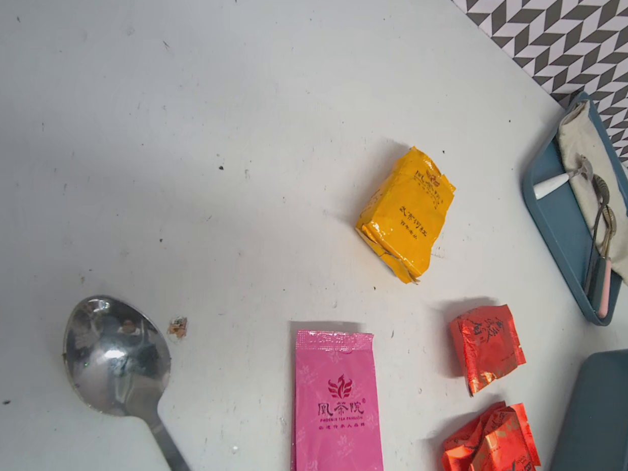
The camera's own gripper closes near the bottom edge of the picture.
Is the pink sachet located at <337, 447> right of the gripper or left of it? Right
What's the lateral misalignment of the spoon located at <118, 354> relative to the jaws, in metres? 0.087 m left
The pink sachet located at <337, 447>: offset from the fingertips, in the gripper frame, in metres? 0.012 m right, 0.091 m down, 0.078 m forward
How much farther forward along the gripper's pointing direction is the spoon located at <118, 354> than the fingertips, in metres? 0.056 m
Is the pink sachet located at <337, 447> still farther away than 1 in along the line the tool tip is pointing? Yes
